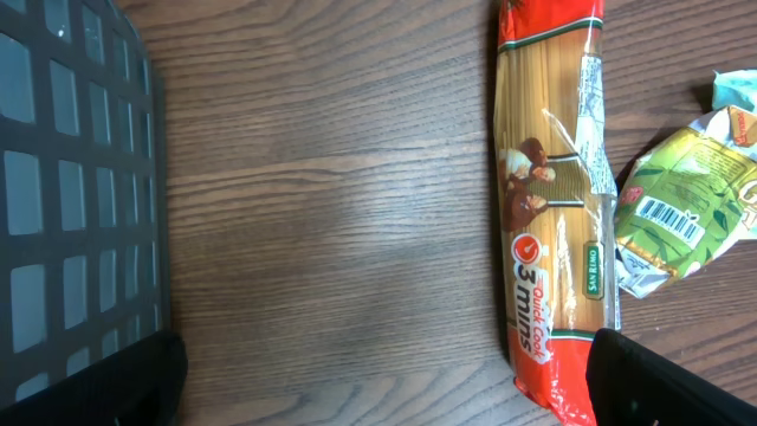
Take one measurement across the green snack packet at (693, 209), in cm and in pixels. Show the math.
True size ≈ 7.8 cm
Edges: (653, 149), (722, 252)
Size in pixels = sqrt((722 - 653)^2 + (252 - 149)^2) = 124 px
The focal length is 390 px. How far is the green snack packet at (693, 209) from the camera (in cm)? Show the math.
Distance from the camera = focal length * true size / size in pixels = 390 * 7.8 / 124 = 24.5 cm
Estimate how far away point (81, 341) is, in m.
0.143
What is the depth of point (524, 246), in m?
0.235
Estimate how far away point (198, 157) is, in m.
0.261
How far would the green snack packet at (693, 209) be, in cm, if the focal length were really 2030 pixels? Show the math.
Distance from the camera = focal length * true size / size in pixels = 2030 * 7.8 / 124 = 127.7 cm
